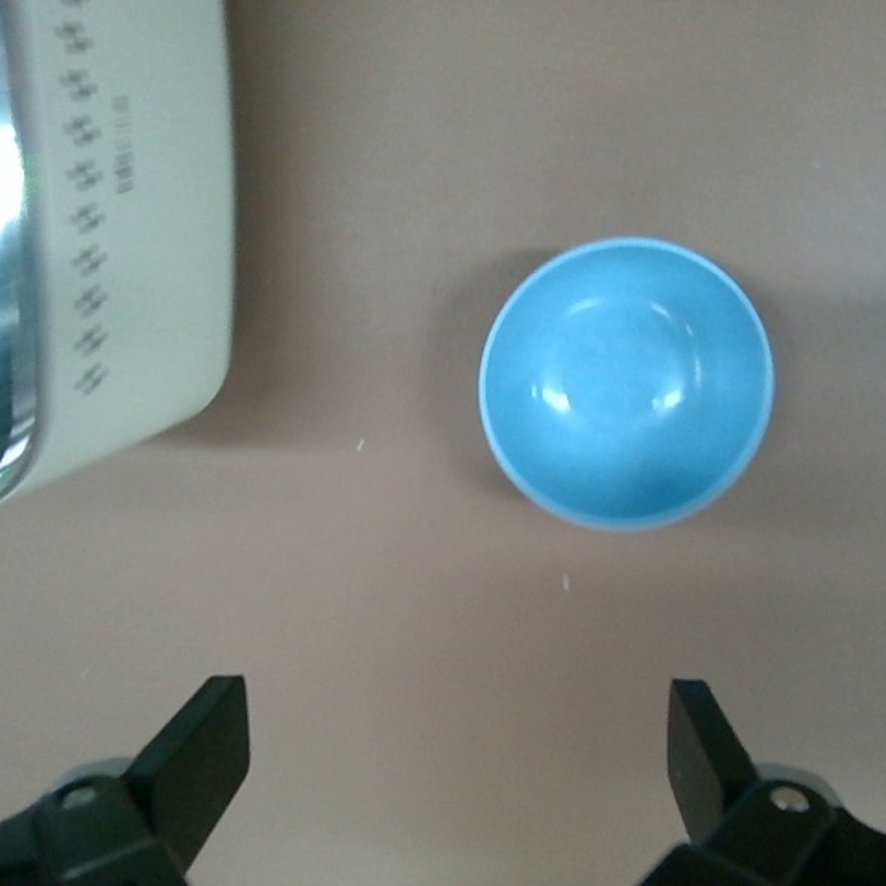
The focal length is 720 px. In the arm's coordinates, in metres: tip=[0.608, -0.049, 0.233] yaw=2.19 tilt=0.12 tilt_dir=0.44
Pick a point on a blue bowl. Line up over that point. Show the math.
Blue bowl: pixel (624, 384)
Spot straight below the gripper: (492, 477)
Gap right in the picture: about 0.069 m
Gap up in the picture: about 0.053 m
Picture right, in the arm's axes = (cos(yaw), sin(yaw)) = (cos(2.19), sin(2.19)) = (-0.580, 0.814)
Picture up, in the arm's axes = (-sin(yaw), cos(yaw)) = (-0.814, -0.580)
Move = gap right * picture right + gap up * picture up = 0.069 * (-0.580, 0.814) + 0.053 * (-0.814, -0.580) = (-0.083, 0.025) m
Target = tip + move = (0.608, -0.049) + (-0.083, 0.025) = (0.525, -0.024) m
Length of the move = sqrt((-0.083)^2 + 0.025^2) = 0.087 m
Lined up before the move (within 0.02 m)? 0.087 >= 0.02, so no
